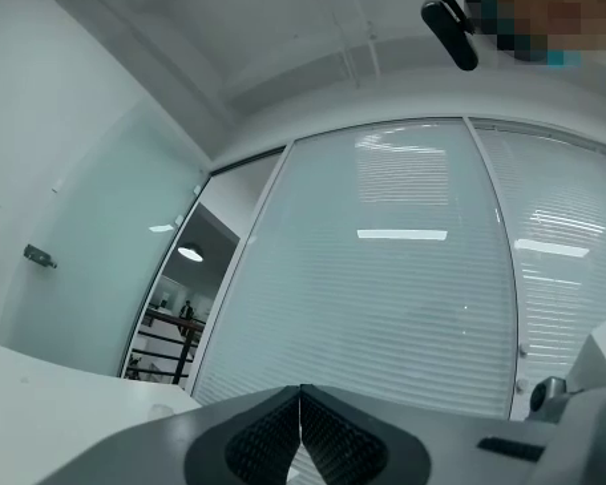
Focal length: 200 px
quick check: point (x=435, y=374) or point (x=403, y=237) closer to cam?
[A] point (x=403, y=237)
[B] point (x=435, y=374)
B
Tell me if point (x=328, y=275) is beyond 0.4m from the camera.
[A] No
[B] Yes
B
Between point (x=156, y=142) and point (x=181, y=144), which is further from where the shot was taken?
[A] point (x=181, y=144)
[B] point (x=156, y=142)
A
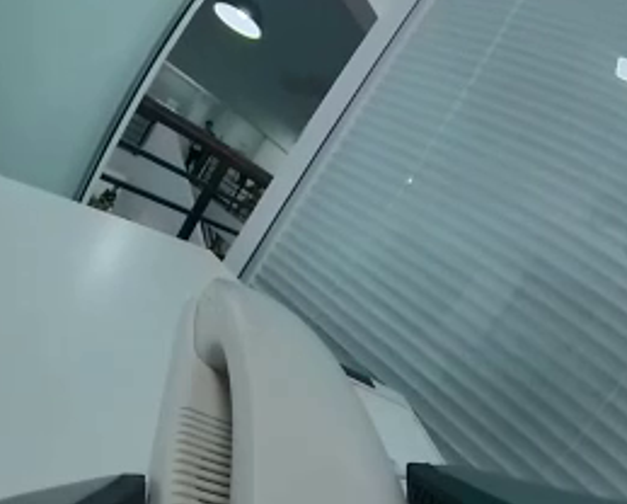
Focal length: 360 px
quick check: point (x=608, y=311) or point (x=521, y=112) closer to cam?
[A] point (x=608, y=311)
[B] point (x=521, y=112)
A
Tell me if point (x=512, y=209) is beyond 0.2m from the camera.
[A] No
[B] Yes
B
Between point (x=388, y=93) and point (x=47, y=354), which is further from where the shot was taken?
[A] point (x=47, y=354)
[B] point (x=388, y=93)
B
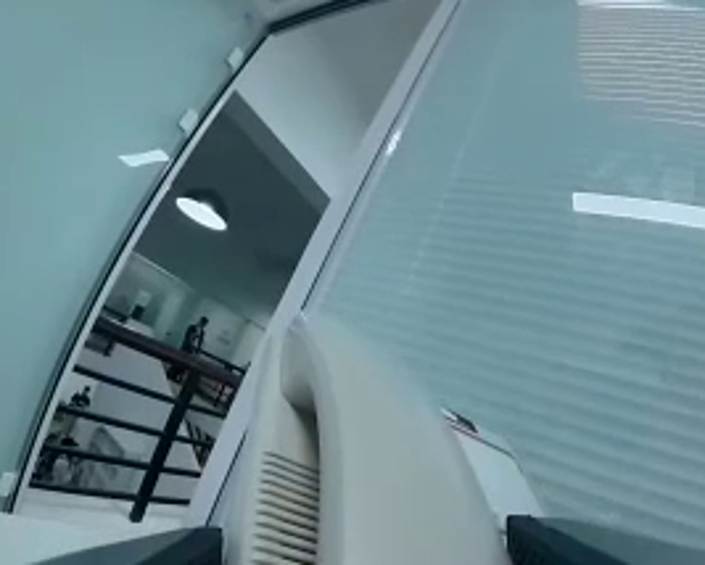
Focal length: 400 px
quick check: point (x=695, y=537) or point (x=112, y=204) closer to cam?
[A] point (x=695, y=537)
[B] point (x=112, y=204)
A
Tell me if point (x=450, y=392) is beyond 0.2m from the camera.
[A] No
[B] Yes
B
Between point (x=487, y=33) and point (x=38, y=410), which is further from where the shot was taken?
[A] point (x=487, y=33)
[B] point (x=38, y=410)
B
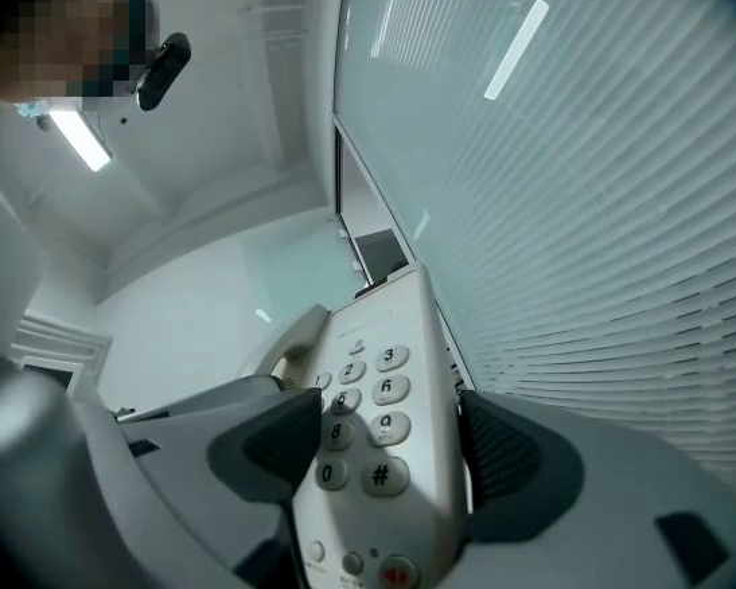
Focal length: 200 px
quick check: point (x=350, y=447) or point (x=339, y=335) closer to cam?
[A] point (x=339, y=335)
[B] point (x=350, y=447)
B
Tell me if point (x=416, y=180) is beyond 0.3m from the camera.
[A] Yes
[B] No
A
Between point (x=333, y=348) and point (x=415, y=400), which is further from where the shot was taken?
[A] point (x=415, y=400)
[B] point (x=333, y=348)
B
